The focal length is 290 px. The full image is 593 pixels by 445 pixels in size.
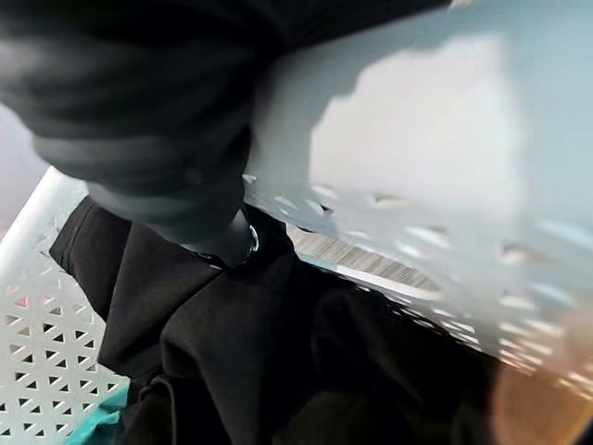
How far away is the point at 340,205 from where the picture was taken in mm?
61

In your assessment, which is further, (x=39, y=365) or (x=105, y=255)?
(x=39, y=365)

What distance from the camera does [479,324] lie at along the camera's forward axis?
2.64 inches

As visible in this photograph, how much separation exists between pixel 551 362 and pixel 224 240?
80mm

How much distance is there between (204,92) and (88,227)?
97 millimetres

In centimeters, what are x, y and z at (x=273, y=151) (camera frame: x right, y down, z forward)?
(-0.2, -1.8, 6.3)

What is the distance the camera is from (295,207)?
0.231 feet

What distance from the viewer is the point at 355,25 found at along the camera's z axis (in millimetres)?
46

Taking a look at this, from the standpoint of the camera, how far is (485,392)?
80 millimetres

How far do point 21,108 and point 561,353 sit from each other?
0.354 ft

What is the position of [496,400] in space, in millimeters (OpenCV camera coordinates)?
(57, 44, 78)

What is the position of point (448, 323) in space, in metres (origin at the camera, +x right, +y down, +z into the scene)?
(0.044, 0.023, 0.077)

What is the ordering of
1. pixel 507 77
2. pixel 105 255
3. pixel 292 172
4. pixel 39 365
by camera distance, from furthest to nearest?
1. pixel 39 365
2. pixel 105 255
3. pixel 292 172
4. pixel 507 77

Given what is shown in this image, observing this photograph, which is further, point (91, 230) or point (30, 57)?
point (91, 230)

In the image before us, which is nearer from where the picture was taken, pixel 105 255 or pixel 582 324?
pixel 582 324

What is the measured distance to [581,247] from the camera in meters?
0.039

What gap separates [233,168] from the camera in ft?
0.222

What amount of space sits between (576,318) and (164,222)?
0.079 metres

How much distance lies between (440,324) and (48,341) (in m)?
0.191

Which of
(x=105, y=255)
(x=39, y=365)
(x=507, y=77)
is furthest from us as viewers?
(x=39, y=365)

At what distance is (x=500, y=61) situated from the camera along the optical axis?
0.036 metres

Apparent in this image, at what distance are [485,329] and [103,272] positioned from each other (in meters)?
0.132

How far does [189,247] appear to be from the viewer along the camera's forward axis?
78mm
